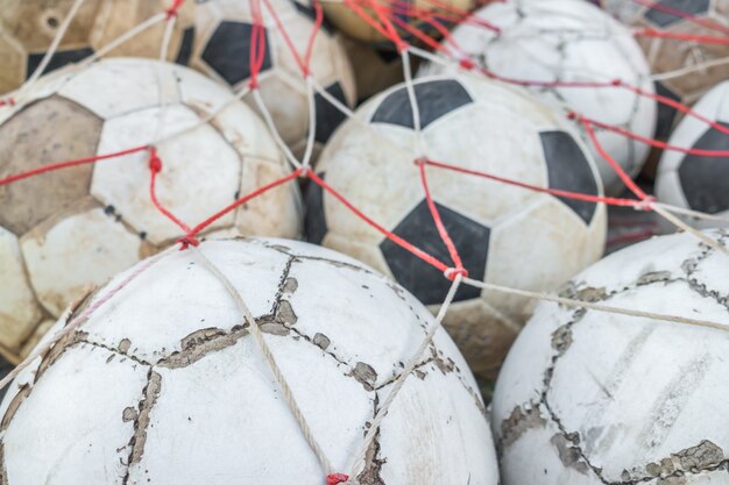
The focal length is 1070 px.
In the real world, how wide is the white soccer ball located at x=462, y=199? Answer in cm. approx. 21.0 centimetres
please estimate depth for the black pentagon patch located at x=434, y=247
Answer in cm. approx. 75.8 centimetres
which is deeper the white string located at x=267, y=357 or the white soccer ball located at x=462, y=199 the white soccer ball
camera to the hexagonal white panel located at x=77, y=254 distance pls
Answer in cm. approx. 72.5 centimetres
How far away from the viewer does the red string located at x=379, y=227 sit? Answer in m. approx. 0.729 metres
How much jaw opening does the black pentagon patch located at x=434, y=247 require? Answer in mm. approx. 72 millimetres
